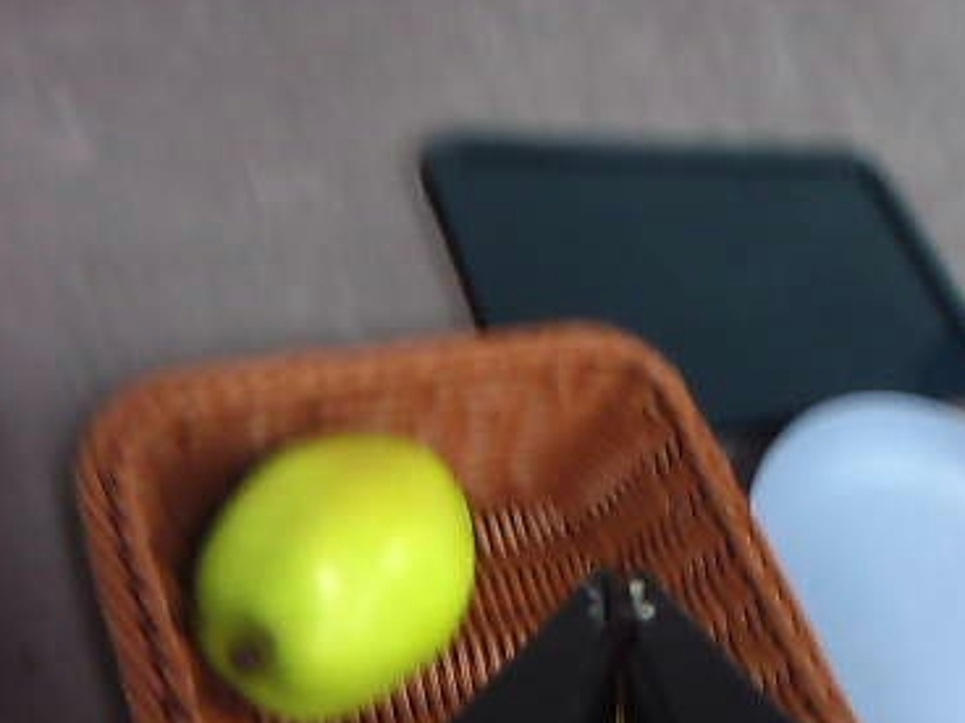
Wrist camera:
Prompt: Bucketing x into two bins where bin 0 is the left half, which does the green apple fall in, column 1 or column 0?
Response: column 0

Prompt: In which direction, right or left, would the green apple travel across the frame if it were brought toward the middle?
Response: right

